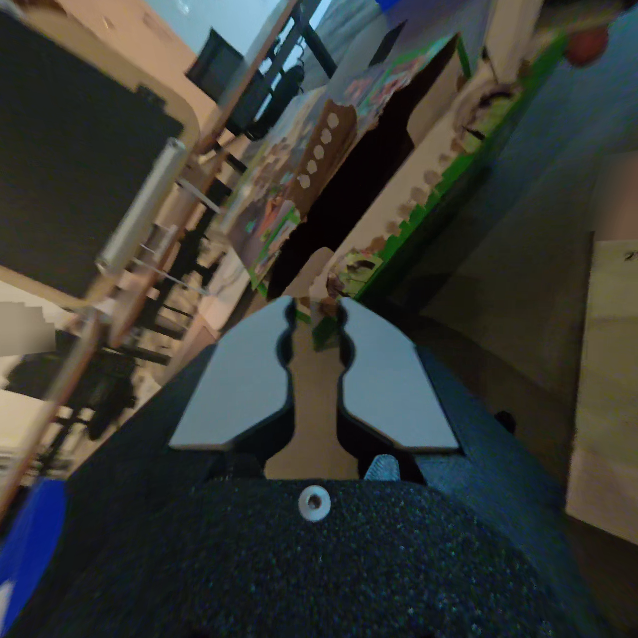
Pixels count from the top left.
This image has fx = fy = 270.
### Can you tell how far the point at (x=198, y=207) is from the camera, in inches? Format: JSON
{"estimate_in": 56}

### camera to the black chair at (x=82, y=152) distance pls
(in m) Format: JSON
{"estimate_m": 0.35}

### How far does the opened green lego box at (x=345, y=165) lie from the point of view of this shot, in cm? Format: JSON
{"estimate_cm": 18}

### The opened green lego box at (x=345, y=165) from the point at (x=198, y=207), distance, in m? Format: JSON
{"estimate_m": 1.49}

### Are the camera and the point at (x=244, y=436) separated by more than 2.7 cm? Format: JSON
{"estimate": true}

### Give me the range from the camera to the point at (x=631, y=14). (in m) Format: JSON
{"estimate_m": 0.18}

